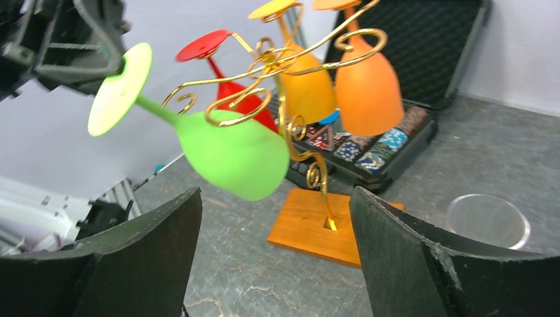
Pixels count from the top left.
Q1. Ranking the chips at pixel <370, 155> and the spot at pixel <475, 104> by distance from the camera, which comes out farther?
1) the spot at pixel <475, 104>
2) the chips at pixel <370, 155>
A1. 1)

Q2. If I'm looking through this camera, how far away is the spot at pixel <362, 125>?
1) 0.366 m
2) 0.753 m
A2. 1)

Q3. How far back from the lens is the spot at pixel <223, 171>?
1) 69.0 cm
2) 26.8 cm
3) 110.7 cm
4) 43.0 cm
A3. 2)

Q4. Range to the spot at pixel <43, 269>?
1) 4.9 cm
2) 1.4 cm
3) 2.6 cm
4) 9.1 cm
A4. 1)

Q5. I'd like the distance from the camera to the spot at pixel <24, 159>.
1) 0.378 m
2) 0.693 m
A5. 2)

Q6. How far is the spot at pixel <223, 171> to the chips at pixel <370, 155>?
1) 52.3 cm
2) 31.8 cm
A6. 2)

